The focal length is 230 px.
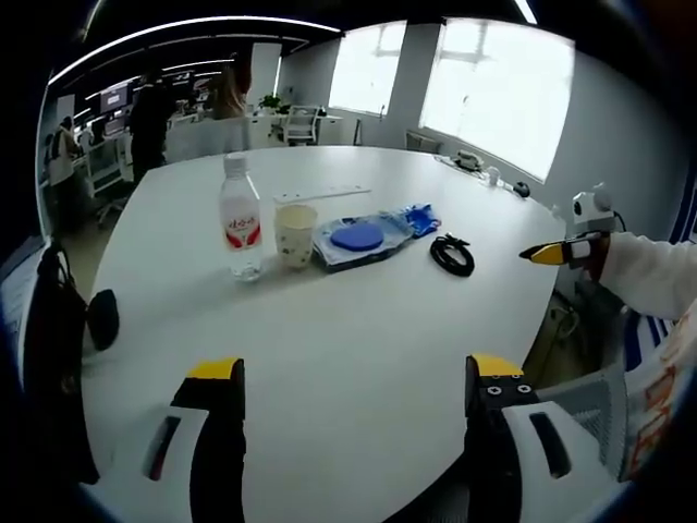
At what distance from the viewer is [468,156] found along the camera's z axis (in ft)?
4.959

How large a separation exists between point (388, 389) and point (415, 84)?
133.42 inches

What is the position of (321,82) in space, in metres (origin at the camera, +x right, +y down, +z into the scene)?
(-0.730, -3.833, 3.873)

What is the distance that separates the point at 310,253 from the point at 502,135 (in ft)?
8.422

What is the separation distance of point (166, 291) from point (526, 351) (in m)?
0.583

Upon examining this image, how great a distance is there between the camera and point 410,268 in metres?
0.407

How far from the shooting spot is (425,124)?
253.7cm

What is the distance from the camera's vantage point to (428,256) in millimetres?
448

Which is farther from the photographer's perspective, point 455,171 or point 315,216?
point 455,171

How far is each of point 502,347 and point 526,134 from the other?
2.462m

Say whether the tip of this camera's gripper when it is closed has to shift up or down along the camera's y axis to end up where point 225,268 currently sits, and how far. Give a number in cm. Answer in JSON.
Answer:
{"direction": "up", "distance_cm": 3.5}

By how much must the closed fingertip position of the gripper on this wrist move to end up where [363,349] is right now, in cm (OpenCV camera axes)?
(1.2, 5.8, 13.8)

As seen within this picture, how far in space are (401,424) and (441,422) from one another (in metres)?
0.049

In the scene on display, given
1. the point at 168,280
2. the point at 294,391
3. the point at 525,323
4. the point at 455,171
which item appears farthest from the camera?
the point at 455,171

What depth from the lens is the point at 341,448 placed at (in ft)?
0.538

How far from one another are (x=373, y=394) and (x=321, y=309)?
5.15 inches

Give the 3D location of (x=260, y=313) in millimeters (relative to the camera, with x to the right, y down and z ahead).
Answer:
(-123, 70, 275)

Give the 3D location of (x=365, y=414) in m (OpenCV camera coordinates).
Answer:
(0.010, 0.160, 0.197)

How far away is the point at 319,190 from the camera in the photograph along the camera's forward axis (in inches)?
24.37

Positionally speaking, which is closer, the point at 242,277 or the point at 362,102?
the point at 242,277

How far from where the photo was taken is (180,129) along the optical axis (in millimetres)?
690

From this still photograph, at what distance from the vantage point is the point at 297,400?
0.649 ft

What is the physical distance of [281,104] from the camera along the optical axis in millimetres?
3014

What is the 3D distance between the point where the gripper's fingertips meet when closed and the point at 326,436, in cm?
13.2

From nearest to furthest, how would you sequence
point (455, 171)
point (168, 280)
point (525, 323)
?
1. point (168, 280)
2. point (525, 323)
3. point (455, 171)

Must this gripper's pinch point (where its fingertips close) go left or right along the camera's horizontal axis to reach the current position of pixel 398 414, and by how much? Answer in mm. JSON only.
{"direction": "right", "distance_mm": 48}

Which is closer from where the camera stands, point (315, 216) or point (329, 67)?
point (315, 216)
